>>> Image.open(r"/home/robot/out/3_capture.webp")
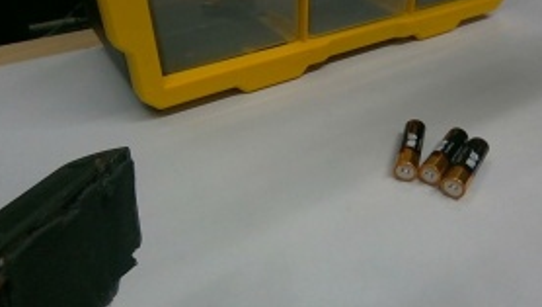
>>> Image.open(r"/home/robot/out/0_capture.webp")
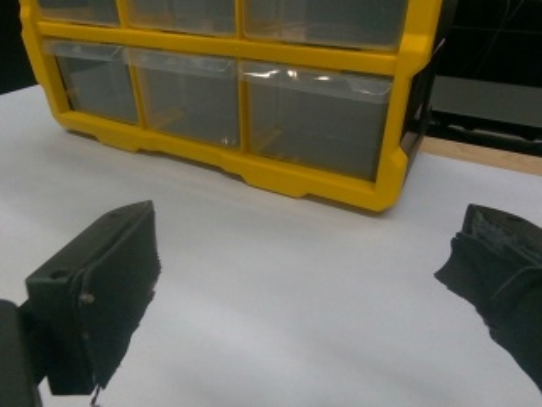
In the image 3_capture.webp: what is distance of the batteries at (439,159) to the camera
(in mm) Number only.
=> 242
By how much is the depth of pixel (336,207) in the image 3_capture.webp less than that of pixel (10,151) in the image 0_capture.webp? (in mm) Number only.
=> 158
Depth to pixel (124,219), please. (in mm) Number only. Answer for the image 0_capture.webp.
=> 86
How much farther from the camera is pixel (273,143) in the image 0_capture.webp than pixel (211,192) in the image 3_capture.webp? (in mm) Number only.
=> 67
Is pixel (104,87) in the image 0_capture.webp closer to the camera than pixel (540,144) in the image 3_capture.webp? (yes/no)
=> no
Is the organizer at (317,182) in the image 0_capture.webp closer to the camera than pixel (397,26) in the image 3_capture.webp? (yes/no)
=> yes
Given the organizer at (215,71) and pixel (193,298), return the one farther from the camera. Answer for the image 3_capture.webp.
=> organizer at (215,71)
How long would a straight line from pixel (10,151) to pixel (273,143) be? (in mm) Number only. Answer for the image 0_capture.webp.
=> 292
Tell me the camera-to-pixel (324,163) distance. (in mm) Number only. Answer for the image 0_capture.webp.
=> 298
